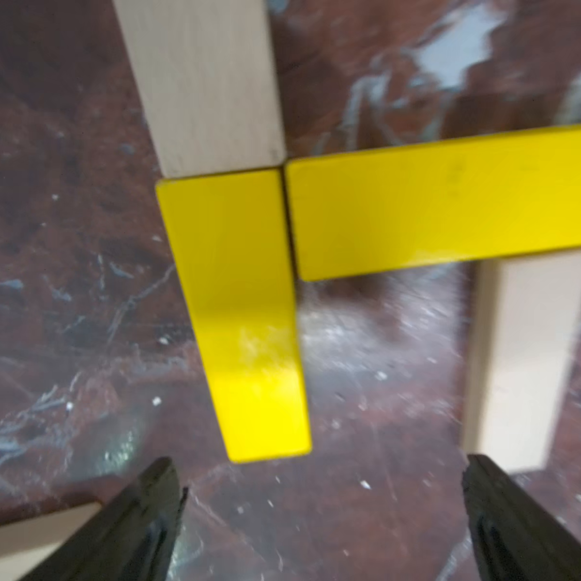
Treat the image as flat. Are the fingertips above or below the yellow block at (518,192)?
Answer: below
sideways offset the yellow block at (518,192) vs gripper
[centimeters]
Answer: right 5.2 centimeters
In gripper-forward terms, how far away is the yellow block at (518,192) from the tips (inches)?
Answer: about 1.0 inches
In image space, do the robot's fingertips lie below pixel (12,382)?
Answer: yes
